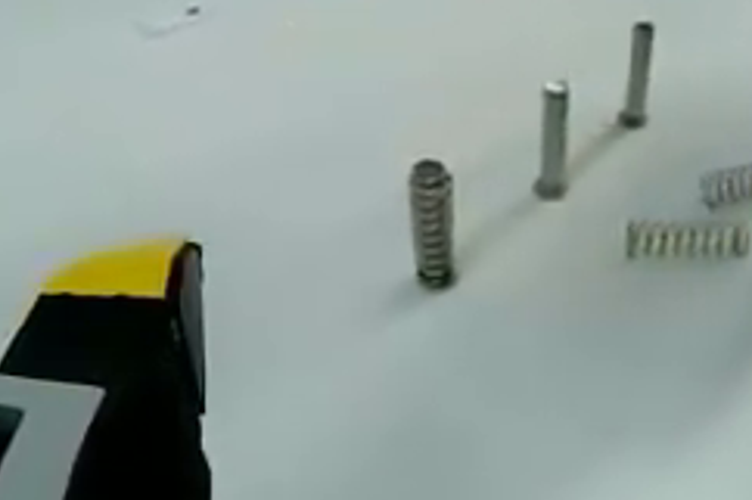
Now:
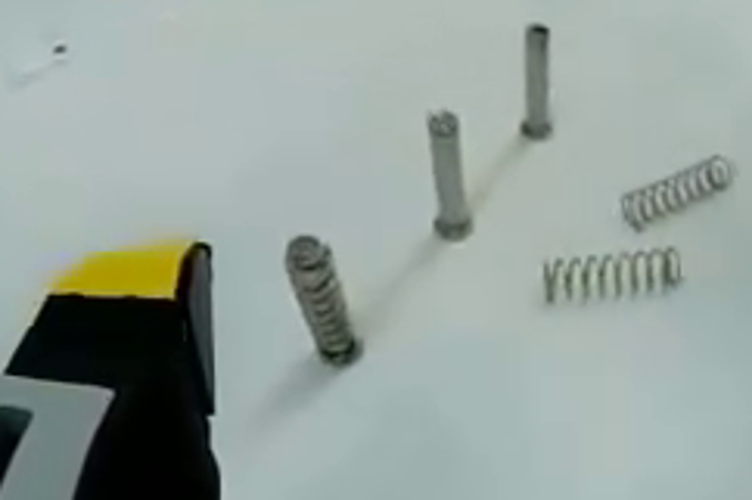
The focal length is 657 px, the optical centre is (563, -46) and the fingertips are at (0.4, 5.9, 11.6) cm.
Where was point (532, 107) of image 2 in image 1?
[632, 97]
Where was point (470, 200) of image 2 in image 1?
[569, 167]
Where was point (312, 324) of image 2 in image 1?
[418, 244]
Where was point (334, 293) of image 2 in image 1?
[445, 216]
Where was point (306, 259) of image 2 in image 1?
[428, 178]
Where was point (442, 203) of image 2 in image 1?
[545, 165]
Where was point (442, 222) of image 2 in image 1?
[542, 184]
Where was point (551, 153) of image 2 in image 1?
[643, 139]
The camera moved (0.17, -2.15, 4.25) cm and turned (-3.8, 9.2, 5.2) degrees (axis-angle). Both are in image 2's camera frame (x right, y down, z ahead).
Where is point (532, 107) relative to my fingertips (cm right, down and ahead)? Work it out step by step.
Same point in image 1: (632, 97)
Lens distortion: small
Corrected for the turn = (632, 97) rotated by (3.8, -9.2, -5.2) degrees = (537, 49)
Shift in y = 49 - 107 = -58 px
Pixels from centre = 49 - (-46) = 95 px
Depth = (focal length * move down - pixels from centre * move ahead) / shift = (657 * (-2.15) - 95 * 4.25) / (-58) = (-1412.55 - 403.75) / (-58) = -1816.3 / (-58) = 31.3 cm
Right of the camera = (x - centre x) * depth / focal length = (532 - 563) * 31.3 / 657 = -1.5 cm
Down from the camera = (y - centre y) * depth / focal length = (107 - (-46)) * 31.3 / 657 = 7.3 cm
Offset = (right, down, depth) - fingertips = (-1.5, 7.3, 31.3) - (0.4, 5.9, 11.6) = (-1.9, 1.4, 19.7) cm
If I closed now, would that point be between the fingertips? no
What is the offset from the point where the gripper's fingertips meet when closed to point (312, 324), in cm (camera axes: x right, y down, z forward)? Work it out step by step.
Same point in image 1: (418, 244)
Lens distortion: too large to triangulate
Depth by eye ≈ 18.0 cm
Right of the camera ≈ -8.3 cm
Down from the camera ≈ 12.2 cm
Offset = (right, down, depth) - fingertips = (-8.3, 12.2, 18.0) - (0.4, 5.9, 11.6) = (-8.7, 6.3, 6.4) cm
If I closed now, would that point be between the fingertips? no
